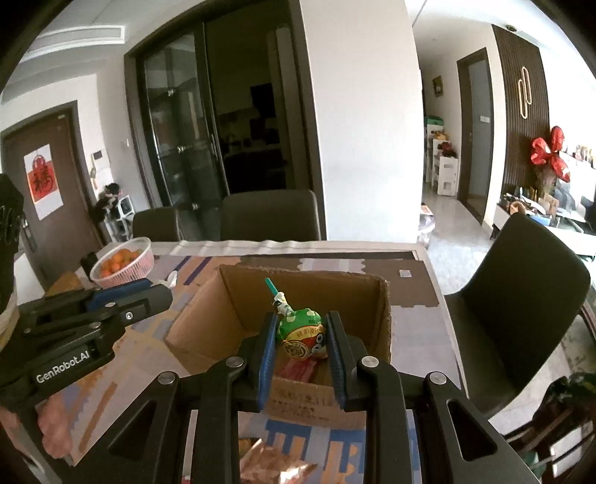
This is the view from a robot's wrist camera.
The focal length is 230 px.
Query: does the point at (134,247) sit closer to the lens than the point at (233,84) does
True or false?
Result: true
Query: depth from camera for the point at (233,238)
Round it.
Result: 83 centimetres
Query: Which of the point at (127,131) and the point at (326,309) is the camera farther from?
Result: the point at (127,131)
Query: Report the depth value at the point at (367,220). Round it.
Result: 138 centimetres
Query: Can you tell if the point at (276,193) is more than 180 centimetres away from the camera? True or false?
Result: false
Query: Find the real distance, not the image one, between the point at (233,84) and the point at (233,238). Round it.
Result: 127 centimetres
